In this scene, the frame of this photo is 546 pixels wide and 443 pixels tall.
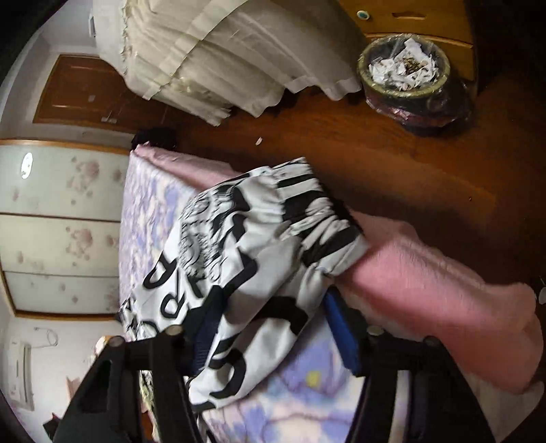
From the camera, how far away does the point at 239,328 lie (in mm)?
97

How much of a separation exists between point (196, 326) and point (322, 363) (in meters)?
0.07

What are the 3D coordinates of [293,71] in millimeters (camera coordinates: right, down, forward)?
(71, -597, 590)

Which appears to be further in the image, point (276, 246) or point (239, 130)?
point (239, 130)

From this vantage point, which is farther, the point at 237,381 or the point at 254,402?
the point at 254,402

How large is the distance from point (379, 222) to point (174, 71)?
41.84 inches

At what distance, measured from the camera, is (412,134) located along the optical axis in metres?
0.49

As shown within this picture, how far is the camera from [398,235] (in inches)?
3.80

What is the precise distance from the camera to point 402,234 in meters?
0.10

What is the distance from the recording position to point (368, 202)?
600 mm

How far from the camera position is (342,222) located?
0.10 metres

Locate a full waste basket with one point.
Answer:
(406, 67)

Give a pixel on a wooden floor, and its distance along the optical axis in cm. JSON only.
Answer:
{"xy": [375, 153], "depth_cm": 57.9}

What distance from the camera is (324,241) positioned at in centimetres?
9.8

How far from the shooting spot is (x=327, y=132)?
2.320 ft

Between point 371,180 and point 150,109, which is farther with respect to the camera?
point 150,109

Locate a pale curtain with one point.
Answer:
[222, 50]

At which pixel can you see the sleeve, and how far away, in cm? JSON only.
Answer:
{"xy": [259, 238], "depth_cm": 11.0}

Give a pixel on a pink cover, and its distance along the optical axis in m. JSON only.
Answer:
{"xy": [426, 273], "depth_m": 0.080}

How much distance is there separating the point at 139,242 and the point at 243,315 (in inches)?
19.36

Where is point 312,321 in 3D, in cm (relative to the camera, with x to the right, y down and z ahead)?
(2.2, 4.9, 10.8)

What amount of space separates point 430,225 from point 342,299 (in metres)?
0.55
